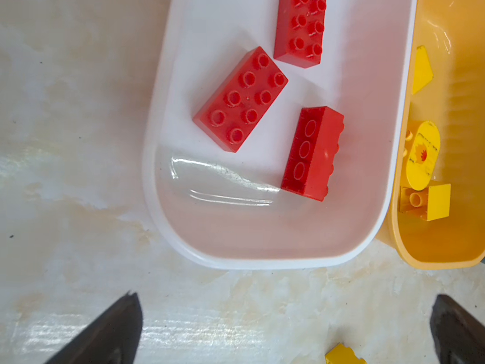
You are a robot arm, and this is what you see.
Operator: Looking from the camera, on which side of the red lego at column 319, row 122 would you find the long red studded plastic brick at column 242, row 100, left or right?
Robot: left
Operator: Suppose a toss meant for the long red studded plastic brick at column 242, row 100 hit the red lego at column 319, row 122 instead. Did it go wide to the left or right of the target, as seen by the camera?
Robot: right
